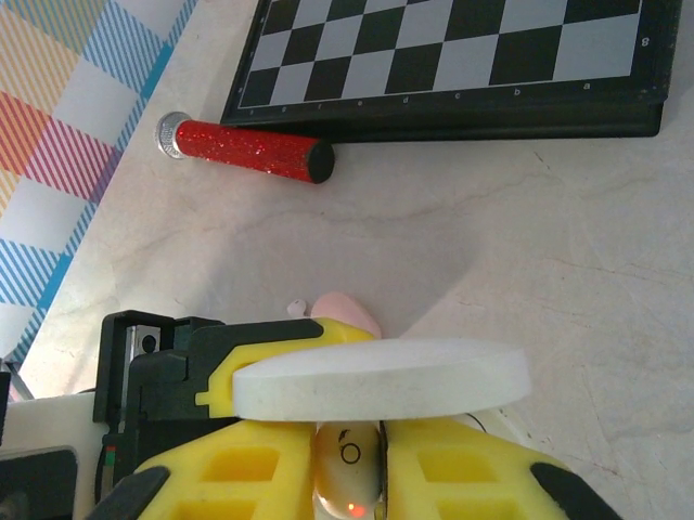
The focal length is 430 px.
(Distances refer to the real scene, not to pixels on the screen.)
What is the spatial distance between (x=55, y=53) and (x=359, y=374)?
0.656 meters

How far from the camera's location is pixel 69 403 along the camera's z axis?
12.3 cm

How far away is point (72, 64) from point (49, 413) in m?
0.595

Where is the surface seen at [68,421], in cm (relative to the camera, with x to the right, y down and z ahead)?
(-7.8, 4.6, 12.1)

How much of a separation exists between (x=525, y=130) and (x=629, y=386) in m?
0.176

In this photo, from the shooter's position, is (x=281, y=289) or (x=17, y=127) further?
(x=17, y=127)

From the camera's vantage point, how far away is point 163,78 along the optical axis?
577 millimetres

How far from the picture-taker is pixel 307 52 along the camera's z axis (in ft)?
1.258

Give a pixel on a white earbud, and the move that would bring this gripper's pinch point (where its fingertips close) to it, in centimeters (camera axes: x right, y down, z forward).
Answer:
[349, 466], offset (0.0, 0.5, -0.9)

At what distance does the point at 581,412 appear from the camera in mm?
247

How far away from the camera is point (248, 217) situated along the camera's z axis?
16.76 inches

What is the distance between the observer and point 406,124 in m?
0.331

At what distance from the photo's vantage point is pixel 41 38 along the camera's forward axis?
520 mm

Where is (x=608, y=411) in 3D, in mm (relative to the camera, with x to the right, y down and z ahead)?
(152, 86, 241)

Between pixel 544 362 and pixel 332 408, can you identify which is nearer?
pixel 332 408

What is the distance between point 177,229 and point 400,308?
0.288 metres

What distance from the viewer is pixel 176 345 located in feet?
0.496
